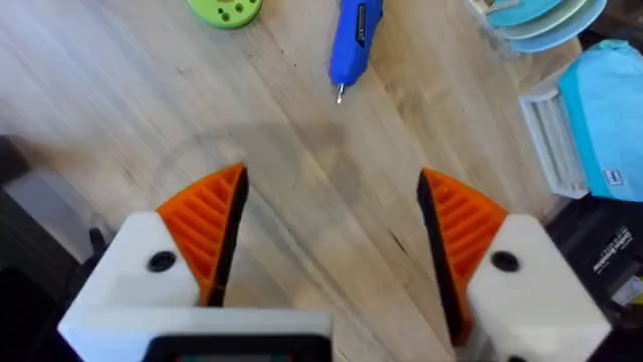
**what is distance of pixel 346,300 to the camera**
558 mm

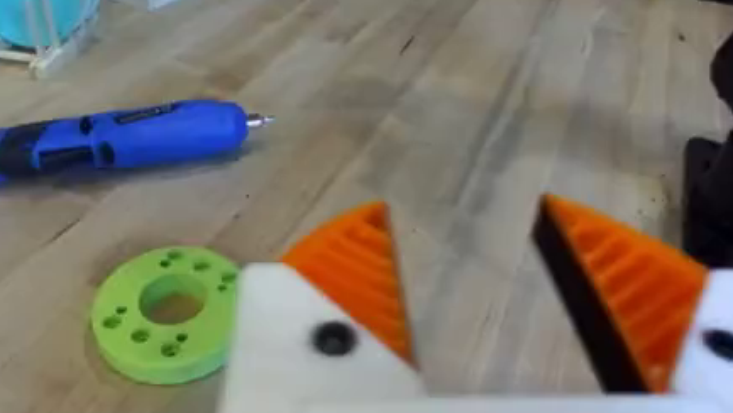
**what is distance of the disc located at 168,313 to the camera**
353 mm

